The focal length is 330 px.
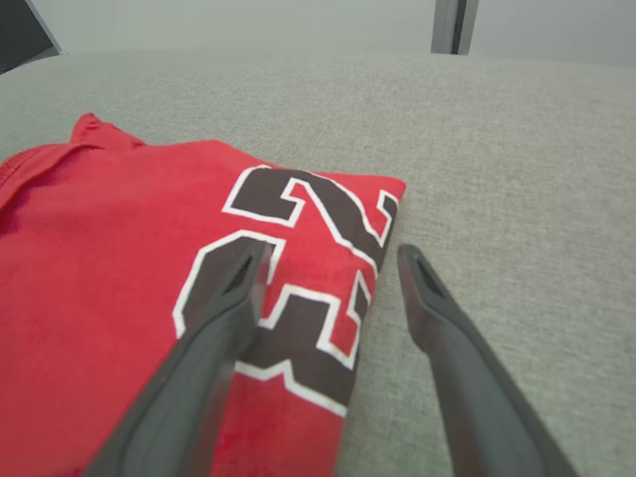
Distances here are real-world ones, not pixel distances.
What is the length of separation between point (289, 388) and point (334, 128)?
0.167 metres

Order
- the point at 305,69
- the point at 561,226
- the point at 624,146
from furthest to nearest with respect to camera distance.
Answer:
the point at 305,69, the point at 624,146, the point at 561,226

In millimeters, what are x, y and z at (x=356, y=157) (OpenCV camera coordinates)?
(23, -48, 191)

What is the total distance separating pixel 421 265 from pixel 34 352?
132mm

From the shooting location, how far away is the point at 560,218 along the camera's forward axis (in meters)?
0.144

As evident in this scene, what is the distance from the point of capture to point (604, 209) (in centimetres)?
14.5

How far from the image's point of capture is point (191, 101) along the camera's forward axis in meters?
0.269

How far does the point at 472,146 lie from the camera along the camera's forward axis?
0.607 feet

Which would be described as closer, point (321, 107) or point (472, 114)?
point (472, 114)

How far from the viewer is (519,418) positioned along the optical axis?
0.183 ft

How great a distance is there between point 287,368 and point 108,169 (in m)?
0.135

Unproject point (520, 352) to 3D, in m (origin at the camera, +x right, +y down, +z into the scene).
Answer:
(0.073, 0.041, 0.112)

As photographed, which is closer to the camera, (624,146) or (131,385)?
(131,385)

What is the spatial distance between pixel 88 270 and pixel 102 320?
0.078 ft

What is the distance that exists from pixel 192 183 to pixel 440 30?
56.8 cm

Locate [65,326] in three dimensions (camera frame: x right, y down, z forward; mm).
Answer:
(-89, 31, 118)

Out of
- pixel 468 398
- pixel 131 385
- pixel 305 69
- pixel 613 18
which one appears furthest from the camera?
pixel 613 18

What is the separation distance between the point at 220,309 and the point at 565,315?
0.406 feet

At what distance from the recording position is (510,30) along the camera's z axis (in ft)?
1.595

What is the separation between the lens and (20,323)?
12.0cm

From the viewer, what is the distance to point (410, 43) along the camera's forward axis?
555 mm

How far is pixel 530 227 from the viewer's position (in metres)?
0.143

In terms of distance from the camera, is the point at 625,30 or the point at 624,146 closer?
the point at 624,146
